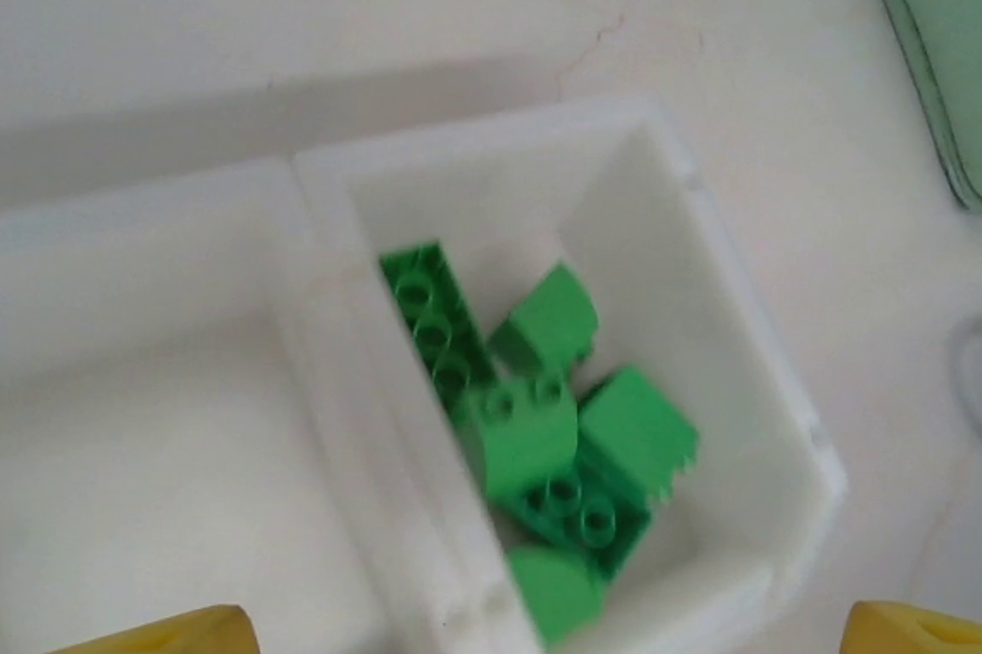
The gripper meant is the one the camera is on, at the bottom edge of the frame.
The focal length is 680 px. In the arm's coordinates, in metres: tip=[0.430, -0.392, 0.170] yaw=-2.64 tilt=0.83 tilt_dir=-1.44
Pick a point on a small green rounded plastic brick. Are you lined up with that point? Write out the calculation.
Small green rounded plastic brick: pixel (564, 594)
Spot straight below the gripper: (441, 628)
Error right in the image ≈ 0.048 m
Error up in the image ≈ 0.008 m
Image right, in the arm's axes = (cos(yaw), sin(yaw)) = (cos(-2.64), sin(-2.64)) = (-0.877, -0.481)
Image up, in the arm's axes = (-sin(yaw), cos(yaw)) = (0.481, -0.877)
Move = error right × image right + error up × image up = 0.048 × (-0.877, -0.481) + 0.008 × (0.481, -0.877) = (-0.038, -0.030) m
Goal = tip + move = (0.430, -0.392) + (-0.038, -0.030) = (0.392, -0.422) m
Distance to move = √((-0.038)² + (-0.030)²) = 0.048 m
Lined up (within 0.02 m)? 0.048 ≥ 0.02, so no
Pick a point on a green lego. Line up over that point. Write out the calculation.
Green lego: pixel (545, 336)
Spot straight below the gripper: (441, 628)
Error right in the image ≈ 0.042 m
Error up in the image ≈ 0.092 m
Image right, in the arm's axes = (cos(yaw), sin(yaw)) = (cos(-2.64), sin(-2.64)) = (-0.877, -0.481)
Image up, in the arm's axes = (-sin(yaw), cos(yaw)) = (0.481, -0.877)
Move = error right × image right + error up × image up = 0.042 × (-0.877, -0.481) + 0.092 × (0.481, -0.877) = (0.007, -0.101) m
Goal = tip + move = (0.430, -0.392) + (0.007, -0.101) = (0.437, -0.493) m
Distance to move = √(0.007² + (-0.101)²) = 0.101 m
Lined up already (within 0.02 m)? 0.101 ≥ 0.02, so no
